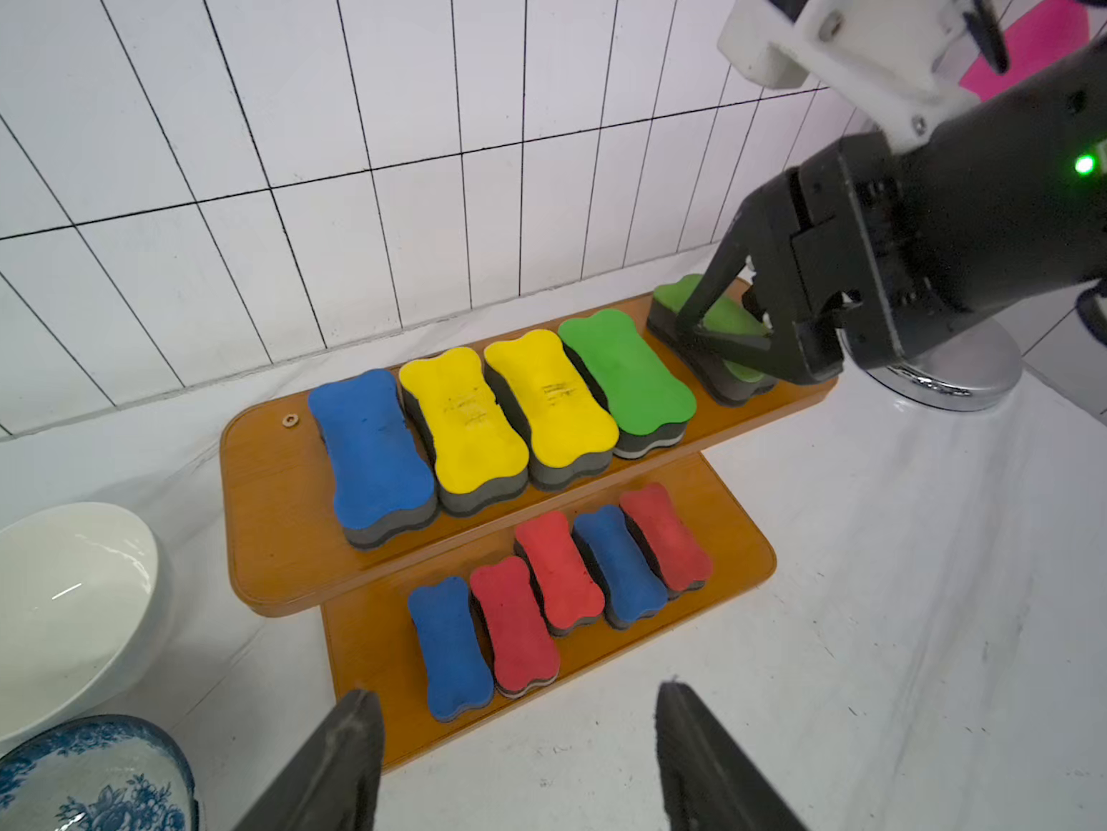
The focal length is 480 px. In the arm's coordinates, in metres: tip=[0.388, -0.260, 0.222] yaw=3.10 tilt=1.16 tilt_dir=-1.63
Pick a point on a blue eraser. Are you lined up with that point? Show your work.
Blue eraser: at (373, 454)
Where the gripper would land if lowered vertically: (489, 800)
Gap right in the image ≈ -0.049 m
Gap up in the image ≈ 0.091 m
Image right, in the arm's axes = (cos(yaw), sin(yaw)) = (cos(3.10), sin(3.10)) = (-0.999, 0.042)
Image up, in the arm's axes = (-sin(yaw), cos(yaw)) = (-0.042, -0.999)
Move = gap right · image right + gap up · image up = -0.049 · (-0.999, 0.042) + 0.091 · (-0.042, -0.999) = (0.045, -0.093) m
Goal = tip + move = (0.388, -0.260) + (0.045, -0.093) = (0.433, -0.353) m
Distance to move = √(0.045² + (-0.093)²) = 0.103 m
Lined up (within 0.02 m)? 0.103 ≥ 0.02, so no
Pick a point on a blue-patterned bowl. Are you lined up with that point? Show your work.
Blue-patterned bowl: at (71, 804)
Where the gripper would land if lowered vertically: (489, 800)
Gap right in the image ≈ -0.204 m
Gap up in the image ≈ -0.003 m
Image right, in the arm's axes = (cos(yaw), sin(yaw)) = (cos(3.10), sin(3.10)) = (-0.999, 0.042)
Image up, in the arm's axes = (-sin(yaw), cos(yaw)) = (-0.042, -0.999)
Move = gap right · image right + gap up · image up = -0.204 · (-0.999, 0.042) + (-0.003) · (-0.042, -0.999) = (0.204, -0.006) m
Goal = tip + move = (0.388, -0.260) + (0.204, -0.006) = (0.592, -0.266) m
Distance to move = √(0.204² + (-0.006)²) = 0.204 m
Lined up (within 0.02 m)? 0.204 ≥ 0.02, so no
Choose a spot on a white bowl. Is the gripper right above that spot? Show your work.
White bowl: at (18, 617)
Where the gripper would land if lowered vertically: (489, 800)
Gap right in the image ≈ -0.273 m
Gap up in the image ≈ 0.078 m
Image right, in the arm's axes = (cos(yaw), sin(yaw)) = (cos(3.10), sin(3.10)) = (-0.999, 0.042)
Image up, in the arm's axes = (-sin(yaw), cos(yaw)) = (-0.042, -0.999)
Move = gap right · image right + gap up · image up = -0.273 · (-0.999, 0.042) + 0.078 · (-0.042, -0.999) = (0.269, -0.089) m
Goal = tip + move = (0.388, -0.260) + (0.269, -0.089) = (0.657, -0.349) m
Distance to move = √(0.269² + (-0.089)²) = 0.283 m
Lined up (within 0.02 m)? 0.283 ≥ 0.02, so no
